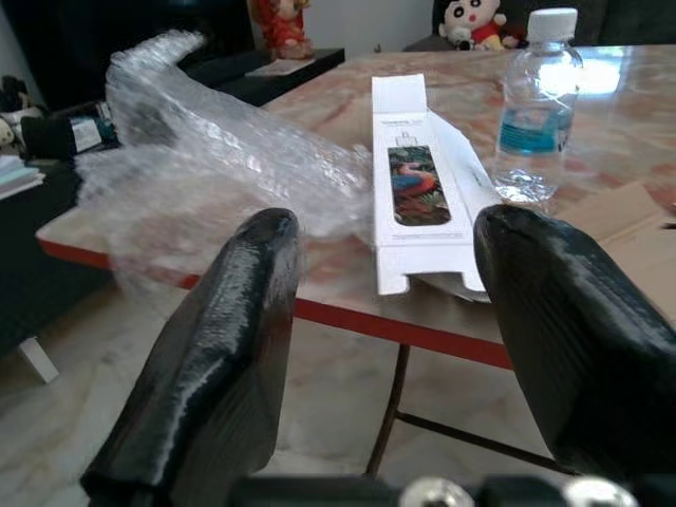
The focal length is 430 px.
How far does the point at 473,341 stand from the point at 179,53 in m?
0.248

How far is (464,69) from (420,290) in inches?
25.76

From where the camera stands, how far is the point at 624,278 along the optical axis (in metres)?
0.064

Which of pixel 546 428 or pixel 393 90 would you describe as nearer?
pixel 546 428

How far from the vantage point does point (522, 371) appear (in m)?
0.081

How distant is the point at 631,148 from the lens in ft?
1.410

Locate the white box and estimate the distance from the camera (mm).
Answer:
[417, 180], 320 mm

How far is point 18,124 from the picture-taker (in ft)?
3.905

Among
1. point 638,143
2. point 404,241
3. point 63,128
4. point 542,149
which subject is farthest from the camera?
point 63,128

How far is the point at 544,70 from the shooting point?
0.298 metres

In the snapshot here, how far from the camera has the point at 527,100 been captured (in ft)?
1.012

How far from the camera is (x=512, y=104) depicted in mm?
319

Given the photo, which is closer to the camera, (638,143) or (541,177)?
(541,177)

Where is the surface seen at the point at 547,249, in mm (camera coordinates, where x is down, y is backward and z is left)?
(0, -70, -34)

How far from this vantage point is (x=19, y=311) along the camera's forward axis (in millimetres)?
976

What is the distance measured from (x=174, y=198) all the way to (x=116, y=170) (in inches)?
1.91

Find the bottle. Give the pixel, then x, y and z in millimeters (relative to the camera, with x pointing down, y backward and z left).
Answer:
(533, 106), at (-101, -308, -139)

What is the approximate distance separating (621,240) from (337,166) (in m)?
0.208

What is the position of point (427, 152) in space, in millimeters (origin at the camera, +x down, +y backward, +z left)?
(-79, -361, -74)
